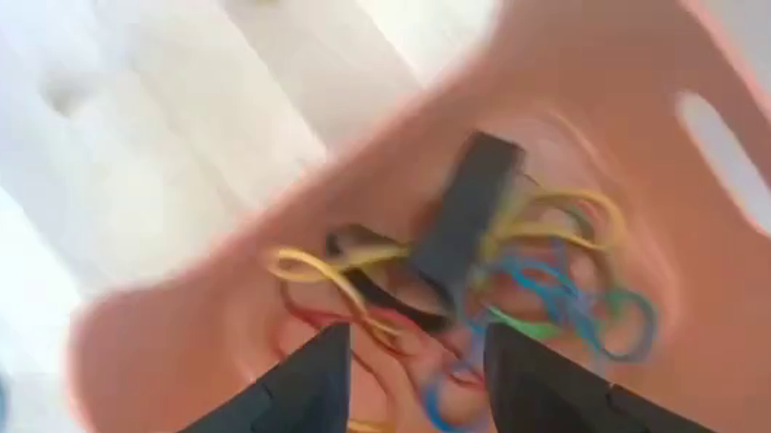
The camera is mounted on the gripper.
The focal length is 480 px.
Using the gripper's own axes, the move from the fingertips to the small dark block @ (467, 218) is 0.9 inches right, 0.4 inches up and 2.7 inches forward.
